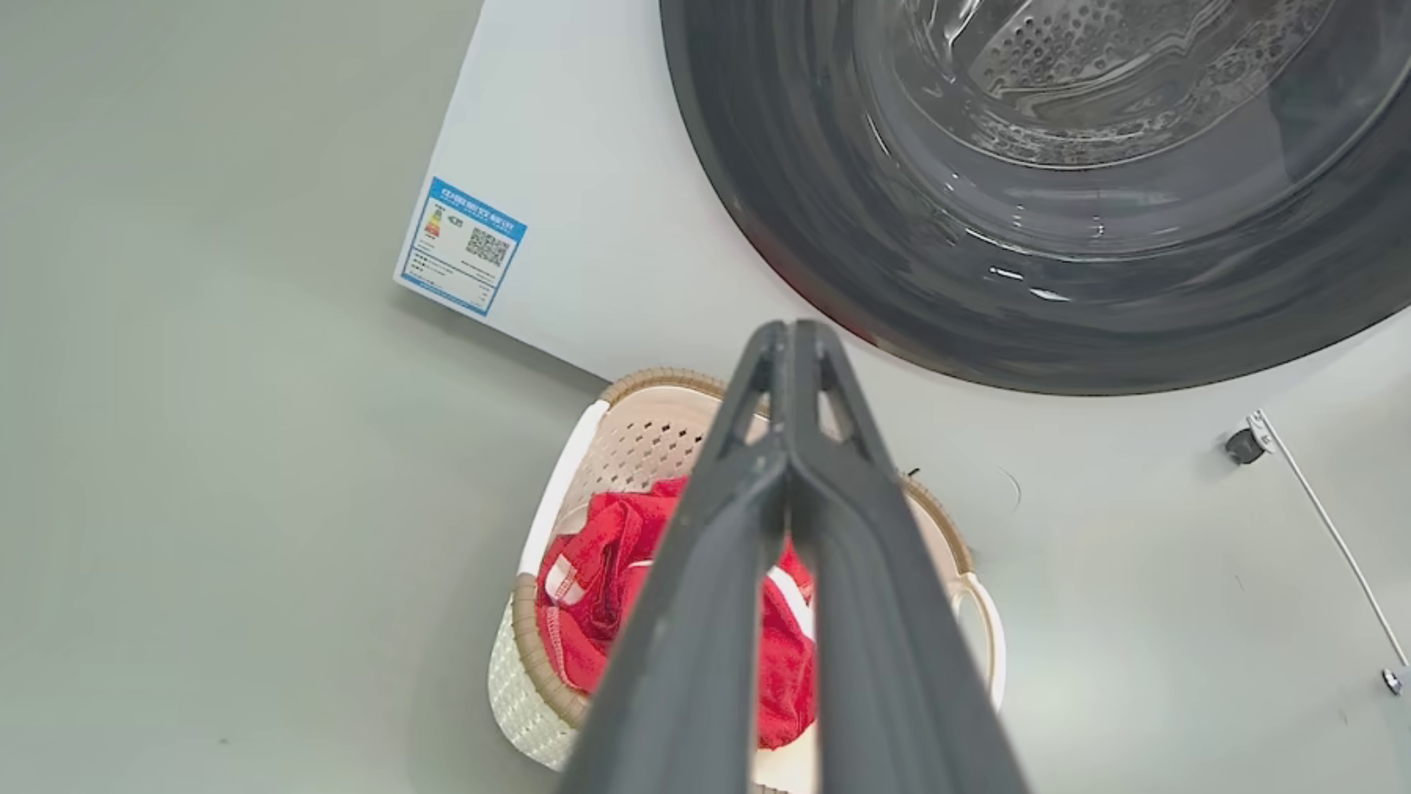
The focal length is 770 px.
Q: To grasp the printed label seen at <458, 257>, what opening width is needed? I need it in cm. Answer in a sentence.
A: To fit around the printed label seen at <458, 257>, the fingers should spread 7.3 centimetres.
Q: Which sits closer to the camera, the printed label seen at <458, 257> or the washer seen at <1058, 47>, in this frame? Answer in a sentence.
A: The nearer to the camera, of the printed label seen at <458, 257> and the washer seen at <1058, 47>, is the washer.
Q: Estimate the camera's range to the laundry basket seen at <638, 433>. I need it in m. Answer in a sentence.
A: From the viewpoint of this photo, the laundry basket seen at <638, 433> is 0.542 metres away.
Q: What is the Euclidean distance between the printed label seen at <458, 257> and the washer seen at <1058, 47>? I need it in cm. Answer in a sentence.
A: Measured in 3D, the distance from the printed label seen at <458, 257> to the washer seen at <1058, 47> is 45.0 centimetres.
